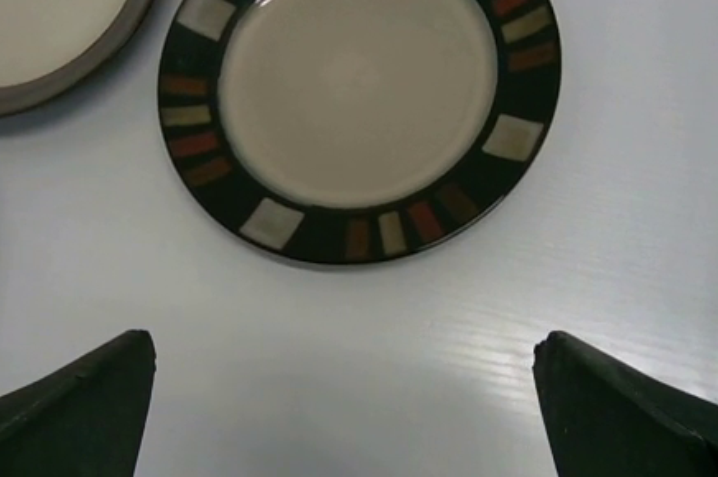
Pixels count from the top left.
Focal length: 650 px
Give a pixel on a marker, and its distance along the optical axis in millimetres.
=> marker not visible
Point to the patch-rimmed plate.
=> (359,71)
